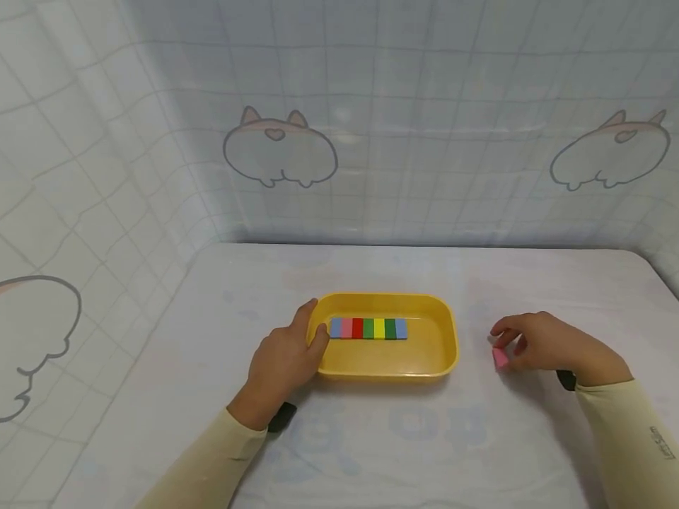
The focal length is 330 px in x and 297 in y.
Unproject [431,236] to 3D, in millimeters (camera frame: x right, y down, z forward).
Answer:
(217, -46, 758)

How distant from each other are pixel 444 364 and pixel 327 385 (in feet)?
0.64

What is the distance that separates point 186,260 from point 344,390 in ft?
1.52

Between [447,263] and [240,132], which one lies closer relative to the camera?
[240,132]

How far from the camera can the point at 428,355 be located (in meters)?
0.55

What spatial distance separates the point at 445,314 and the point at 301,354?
0.25 meters

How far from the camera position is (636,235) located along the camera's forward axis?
68.3 centimetres

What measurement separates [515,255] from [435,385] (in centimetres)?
39.1

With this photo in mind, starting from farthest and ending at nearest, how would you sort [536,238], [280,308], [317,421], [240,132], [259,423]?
[536,238] → [280,308] → [240,132] → [317,421] → [259,423]

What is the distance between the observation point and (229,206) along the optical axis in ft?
2.42

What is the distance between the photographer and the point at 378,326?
596mm

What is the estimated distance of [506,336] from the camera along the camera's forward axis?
0.53 metres

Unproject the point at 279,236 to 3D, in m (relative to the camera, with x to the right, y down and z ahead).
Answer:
(-0.141, -0.046, 0.796)

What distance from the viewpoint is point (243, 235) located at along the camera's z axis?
32.31 inches

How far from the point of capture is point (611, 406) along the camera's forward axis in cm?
36.0

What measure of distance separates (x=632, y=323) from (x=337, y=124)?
2.212ft

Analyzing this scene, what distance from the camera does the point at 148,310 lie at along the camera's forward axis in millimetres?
608

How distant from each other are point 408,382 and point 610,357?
28.2 cm

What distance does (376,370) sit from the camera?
53.7cm

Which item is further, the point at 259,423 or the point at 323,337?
the point at 323,337

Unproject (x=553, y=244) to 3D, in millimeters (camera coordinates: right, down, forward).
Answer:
(500, -26, 726)

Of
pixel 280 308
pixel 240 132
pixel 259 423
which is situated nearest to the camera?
pixel 259 423

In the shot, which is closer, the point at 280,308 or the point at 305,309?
the point at 305,309
